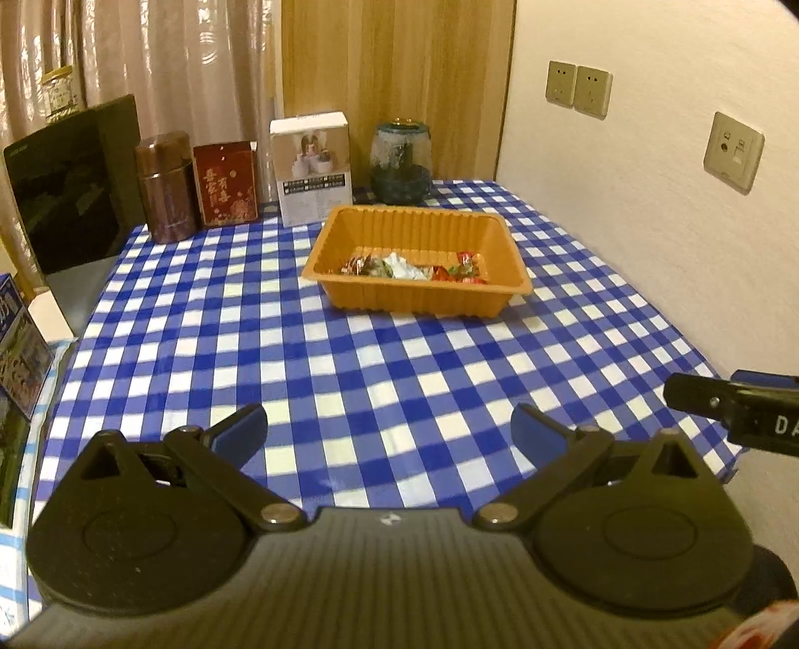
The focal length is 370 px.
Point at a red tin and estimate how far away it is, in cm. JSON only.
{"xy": [224, 185], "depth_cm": 60.2}
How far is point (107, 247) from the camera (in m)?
0.731
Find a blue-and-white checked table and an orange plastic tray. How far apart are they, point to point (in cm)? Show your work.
Blue-and-white checked table: at (349, 359), depth ≈ 41.8 cm
Orange plastic tray: at (419, 299), depth ≈ 45.7 cm
Difference in the image plane ≈ 10.7 cm
Depth difference = 45.7 − 41.8 = 3.9 cm
Distance = √(difference in the image plane² + depth difference²) = √(10.7² + 3.9²) = 11.4 cm
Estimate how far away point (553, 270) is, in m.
0.573
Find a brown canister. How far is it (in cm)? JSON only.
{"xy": [168, 187], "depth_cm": 54.9}
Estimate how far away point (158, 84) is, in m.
1.075
